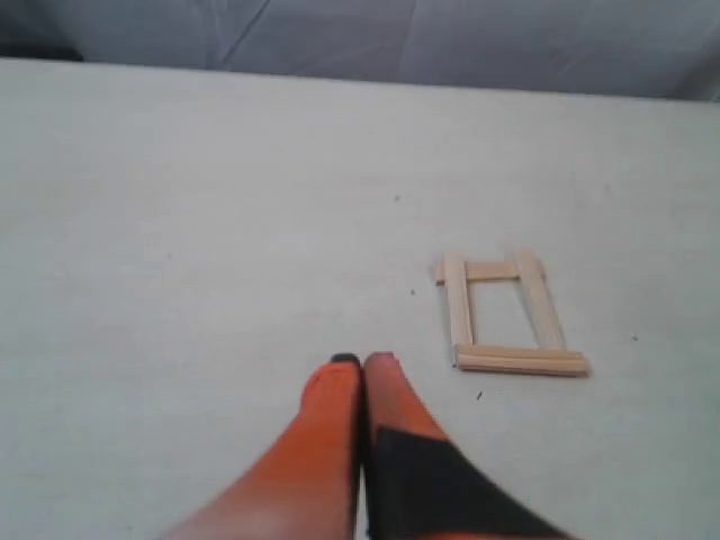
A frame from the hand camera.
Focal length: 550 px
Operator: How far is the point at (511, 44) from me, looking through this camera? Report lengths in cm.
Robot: About 80.2 centimetres.
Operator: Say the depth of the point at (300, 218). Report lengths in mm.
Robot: About 504 millimetres.
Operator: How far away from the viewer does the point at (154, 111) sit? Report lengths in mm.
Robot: About 561 millimetres.
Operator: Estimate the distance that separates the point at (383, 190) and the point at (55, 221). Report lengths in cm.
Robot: About 28.9 centimetres.
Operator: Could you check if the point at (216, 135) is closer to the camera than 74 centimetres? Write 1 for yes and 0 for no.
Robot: 1
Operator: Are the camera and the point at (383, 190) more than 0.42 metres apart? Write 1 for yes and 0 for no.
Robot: 1
